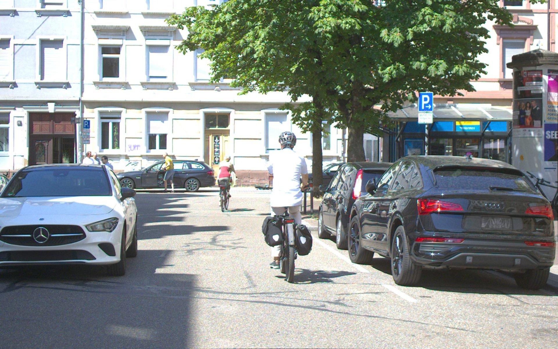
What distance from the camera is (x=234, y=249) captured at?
17.2 meters

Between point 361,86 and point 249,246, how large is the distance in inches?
307

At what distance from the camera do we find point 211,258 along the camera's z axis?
1529 centimetres

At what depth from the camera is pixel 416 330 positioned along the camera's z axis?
28.9 feet

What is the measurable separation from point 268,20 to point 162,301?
12776 millimetres

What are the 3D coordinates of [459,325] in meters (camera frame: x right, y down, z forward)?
(1.69, 1.42, 9.21)

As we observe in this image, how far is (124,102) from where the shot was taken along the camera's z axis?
165ft

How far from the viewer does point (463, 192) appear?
38.5ft

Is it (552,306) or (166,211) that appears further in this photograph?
(166,211)

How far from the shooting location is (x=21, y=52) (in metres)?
49.8

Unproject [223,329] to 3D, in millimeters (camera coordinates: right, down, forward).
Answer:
(-458, 1358, 8592)

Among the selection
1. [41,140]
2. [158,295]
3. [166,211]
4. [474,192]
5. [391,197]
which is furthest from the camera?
[41,140]

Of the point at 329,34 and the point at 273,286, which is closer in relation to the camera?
the point at 273,286

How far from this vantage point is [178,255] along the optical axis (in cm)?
1574

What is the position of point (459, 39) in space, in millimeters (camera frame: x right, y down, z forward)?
(4009, -2883, 21920)

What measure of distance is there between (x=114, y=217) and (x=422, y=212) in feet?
12.2

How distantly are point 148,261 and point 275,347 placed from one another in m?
7.18

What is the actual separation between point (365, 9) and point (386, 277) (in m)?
8.66

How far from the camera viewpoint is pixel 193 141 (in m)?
50.5

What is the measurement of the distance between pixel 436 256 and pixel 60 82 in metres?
40.7

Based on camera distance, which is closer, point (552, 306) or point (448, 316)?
point (448, 316)

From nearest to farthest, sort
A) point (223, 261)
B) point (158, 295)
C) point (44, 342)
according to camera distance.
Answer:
point (44, 342)
point (158, 295)
point (223, 261)

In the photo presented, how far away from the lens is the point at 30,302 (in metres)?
10.3
